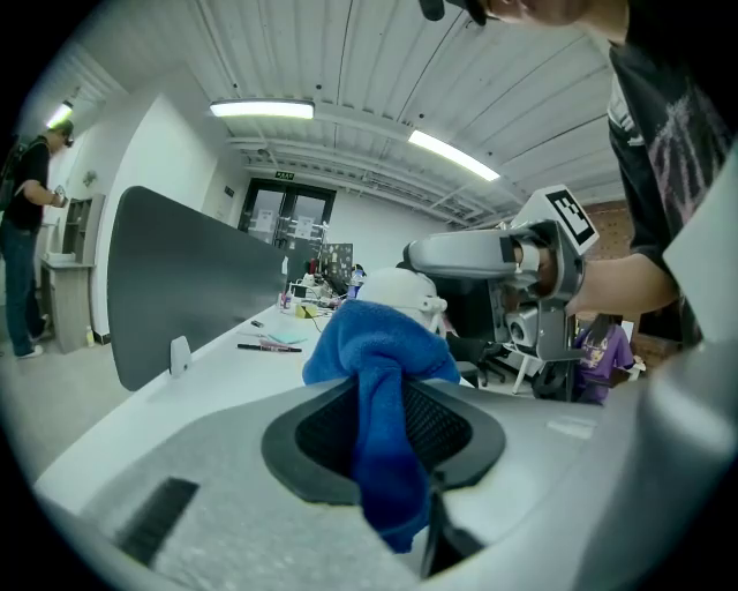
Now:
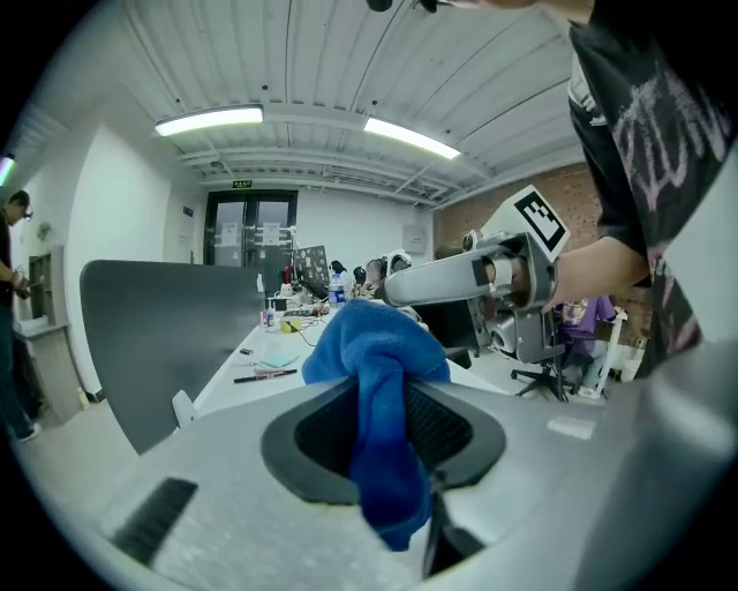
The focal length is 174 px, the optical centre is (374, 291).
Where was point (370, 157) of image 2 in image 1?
[411, 169]
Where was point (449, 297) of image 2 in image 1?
[472, 268]
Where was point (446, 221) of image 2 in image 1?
hidden
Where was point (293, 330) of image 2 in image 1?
[307, 316]
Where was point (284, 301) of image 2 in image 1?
[304, 289]
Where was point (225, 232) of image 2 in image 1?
[261, 218]
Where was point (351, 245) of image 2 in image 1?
[378, 251]
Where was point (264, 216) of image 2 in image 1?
[300, 210]
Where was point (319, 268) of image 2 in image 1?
[344, 265]
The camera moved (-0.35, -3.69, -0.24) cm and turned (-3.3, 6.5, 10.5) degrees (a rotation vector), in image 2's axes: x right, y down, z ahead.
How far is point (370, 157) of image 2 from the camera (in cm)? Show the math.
In image 1: (411, 169)
Lens distortion: too large to triangulate
Depth by eye ≈ 243.6 cm
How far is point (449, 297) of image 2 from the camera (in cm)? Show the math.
In image 1: (472, 268)
Lens distortion: too large to triangulate
Depth by eye ≈ 11.5 cm
